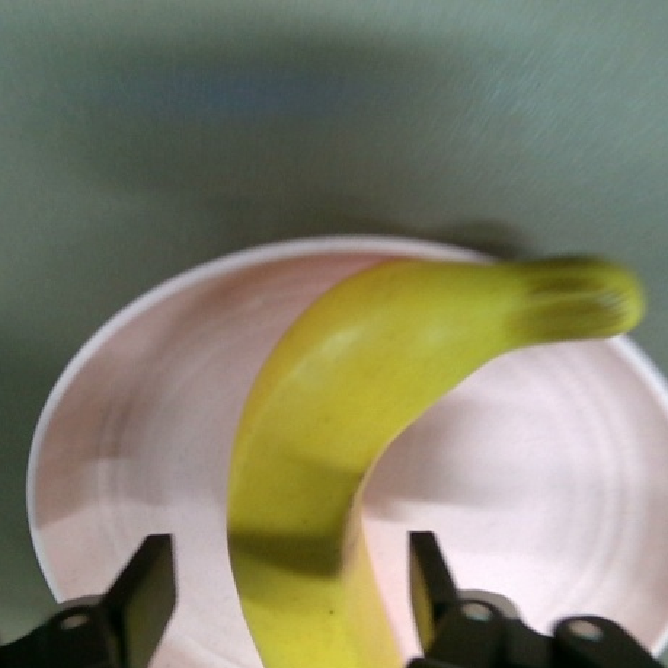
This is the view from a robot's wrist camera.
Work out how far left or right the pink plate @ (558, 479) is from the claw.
right by 7.8 centimetres

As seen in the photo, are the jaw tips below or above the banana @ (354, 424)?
below

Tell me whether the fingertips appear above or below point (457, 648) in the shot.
above

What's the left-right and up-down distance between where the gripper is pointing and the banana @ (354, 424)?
right by 1.6 centimetres, up by 4.8 centimetres

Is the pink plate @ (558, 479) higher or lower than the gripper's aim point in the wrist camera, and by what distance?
up by 2.3 centimetres

